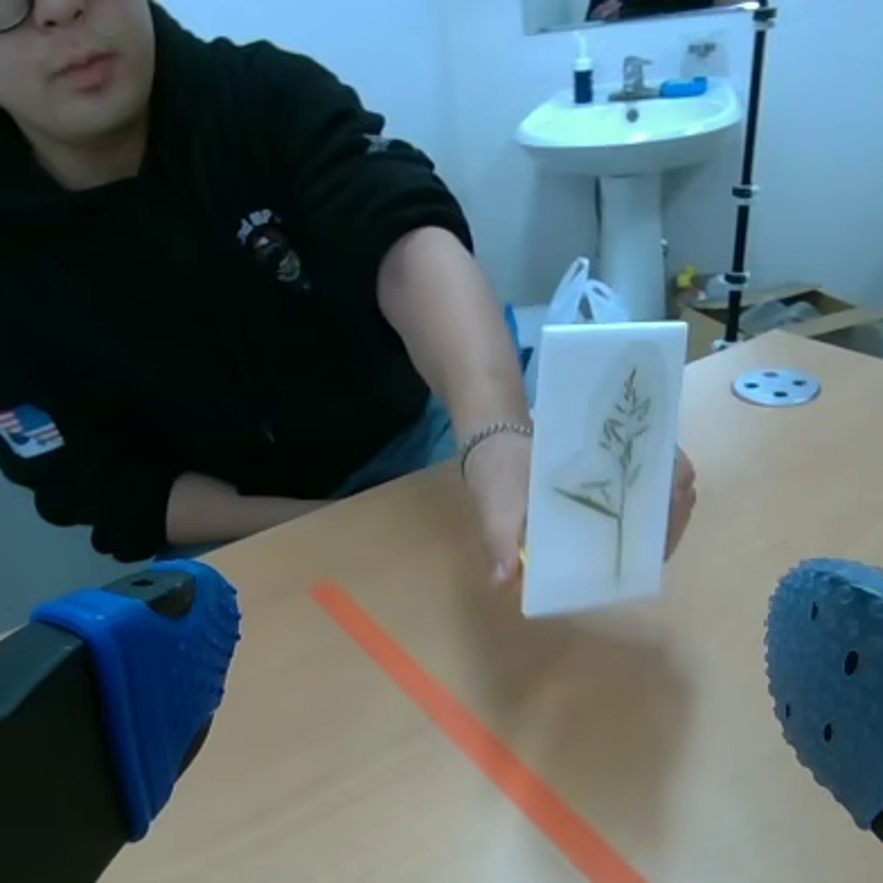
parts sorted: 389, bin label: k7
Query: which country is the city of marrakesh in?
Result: morocco
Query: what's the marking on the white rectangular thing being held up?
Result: a thin plant sprig with small leaves
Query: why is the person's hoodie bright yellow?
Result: it isn't, it's black
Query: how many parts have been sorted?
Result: 389 parts
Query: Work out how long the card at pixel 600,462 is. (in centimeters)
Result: Looks like 13.7 cm.
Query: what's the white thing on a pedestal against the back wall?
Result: it's a bathroom-style sink with a faucet.
